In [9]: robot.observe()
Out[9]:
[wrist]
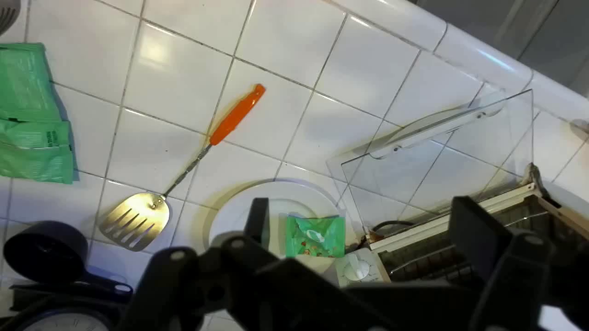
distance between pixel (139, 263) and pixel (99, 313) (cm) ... 9
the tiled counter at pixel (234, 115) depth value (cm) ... 45
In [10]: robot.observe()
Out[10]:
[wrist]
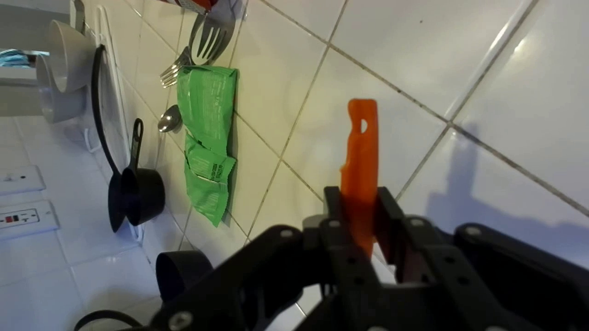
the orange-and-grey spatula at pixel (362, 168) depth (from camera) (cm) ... 15
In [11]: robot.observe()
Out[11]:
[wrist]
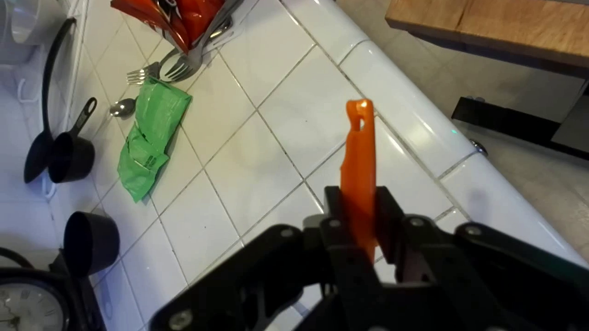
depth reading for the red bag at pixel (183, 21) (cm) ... 44
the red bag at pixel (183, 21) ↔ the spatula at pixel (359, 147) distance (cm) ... 38
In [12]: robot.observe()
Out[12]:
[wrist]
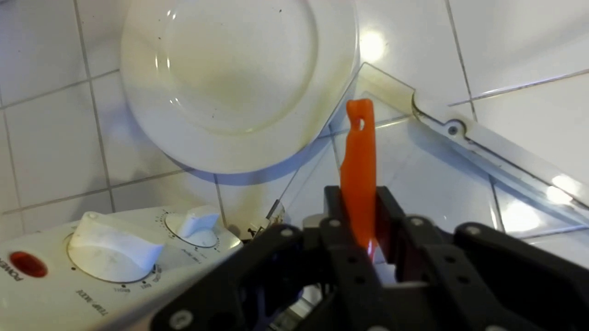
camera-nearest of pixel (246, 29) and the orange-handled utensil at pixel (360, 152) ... orange-handled utensil at pixel (360, 152)
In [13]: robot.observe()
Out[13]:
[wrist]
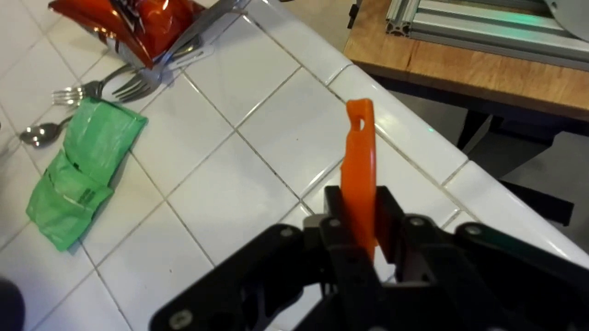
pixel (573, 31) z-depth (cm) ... 42
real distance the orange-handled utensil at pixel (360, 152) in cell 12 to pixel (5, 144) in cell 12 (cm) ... 40
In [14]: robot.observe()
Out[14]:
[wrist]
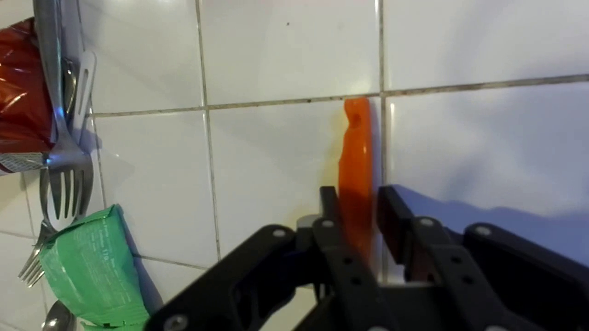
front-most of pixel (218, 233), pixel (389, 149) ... pixel (389, 149)
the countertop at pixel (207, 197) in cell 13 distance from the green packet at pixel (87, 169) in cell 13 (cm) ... 15
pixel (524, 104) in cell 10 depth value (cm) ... 18
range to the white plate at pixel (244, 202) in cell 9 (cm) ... 50
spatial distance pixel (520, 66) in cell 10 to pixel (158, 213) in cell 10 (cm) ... 50
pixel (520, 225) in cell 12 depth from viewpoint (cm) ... 26
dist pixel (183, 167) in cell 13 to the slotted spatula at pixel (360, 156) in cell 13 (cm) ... 28
